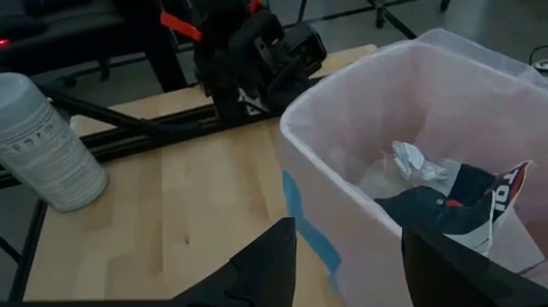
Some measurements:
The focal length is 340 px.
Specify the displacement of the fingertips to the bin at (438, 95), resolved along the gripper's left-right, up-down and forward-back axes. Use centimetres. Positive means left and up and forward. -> (-9.5, +1.8, +20.9)
